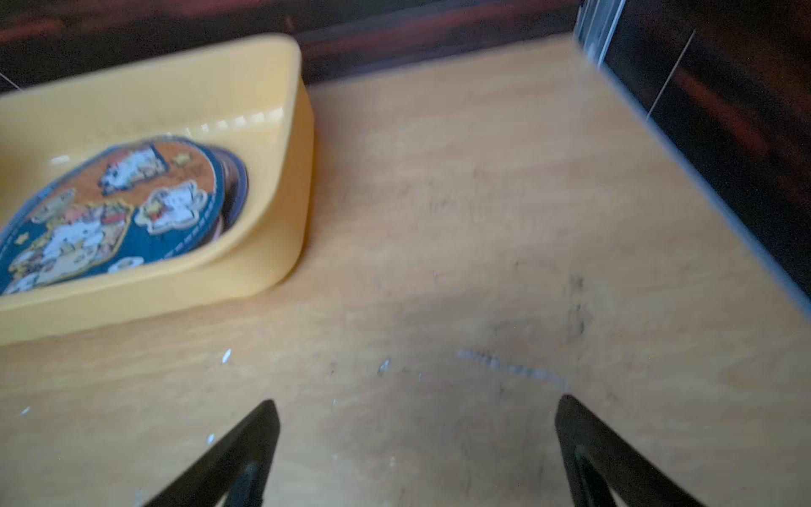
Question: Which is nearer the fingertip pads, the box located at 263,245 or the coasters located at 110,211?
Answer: box

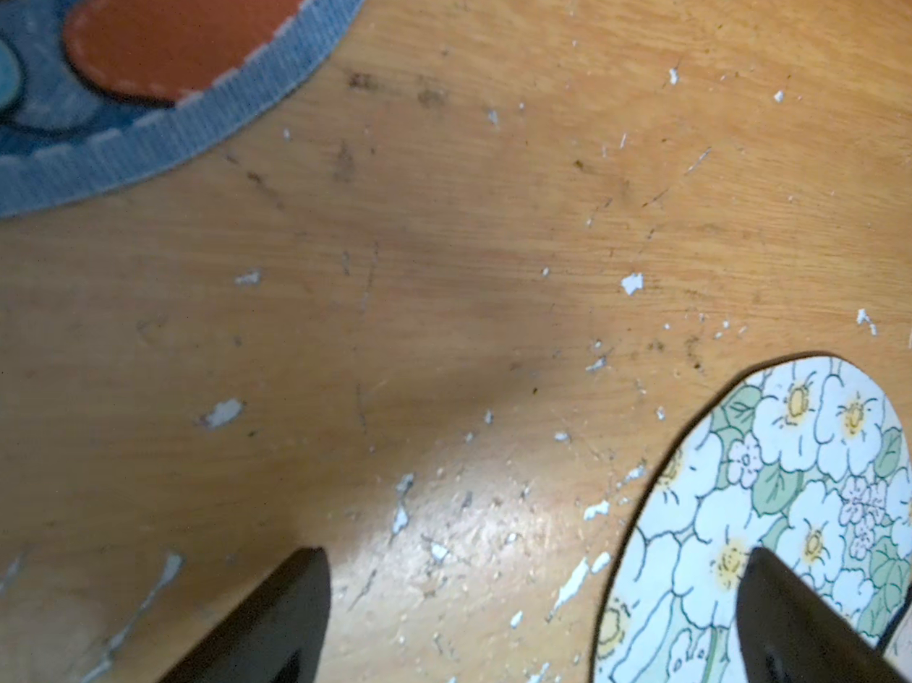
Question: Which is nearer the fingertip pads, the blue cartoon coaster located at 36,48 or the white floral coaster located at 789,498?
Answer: blue cartoon coaster

